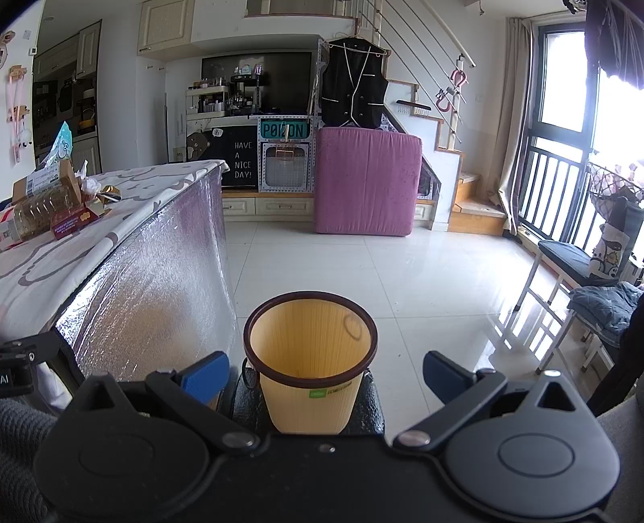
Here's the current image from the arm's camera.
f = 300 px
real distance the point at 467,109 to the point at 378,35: 1.2 m.
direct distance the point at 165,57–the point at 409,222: 2.5 m.
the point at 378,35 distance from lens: 1.6 m.
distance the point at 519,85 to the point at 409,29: 1.2 m.
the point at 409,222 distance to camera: 2.1 m.
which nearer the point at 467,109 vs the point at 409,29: The point at 409,29.
